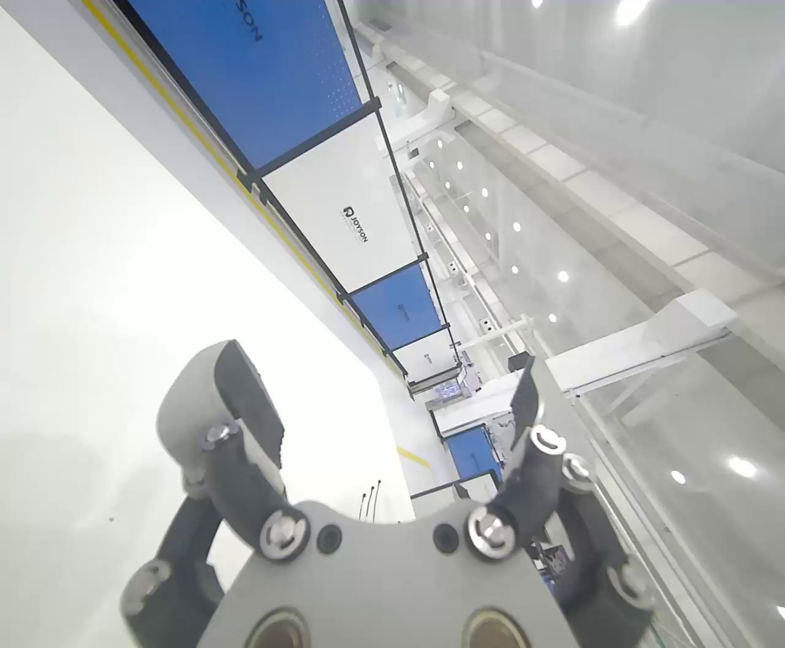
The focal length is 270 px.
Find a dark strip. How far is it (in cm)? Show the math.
Pixel: (375, 104)
Edge pixels: (250, 180), (380, 100)
Span in the image = √((380 − 250)² + (180 − 100)²) = 153 px
True span ≈ 87.1 cm
Depth = focal length × true span ÷ span in the image = 270 × 87.1 ÷ 153 = 153.7 cm
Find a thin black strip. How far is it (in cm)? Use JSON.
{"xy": [443, 327], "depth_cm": 285.7}
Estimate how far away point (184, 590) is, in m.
0.06
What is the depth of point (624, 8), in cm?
262.0
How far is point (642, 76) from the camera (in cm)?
268.0
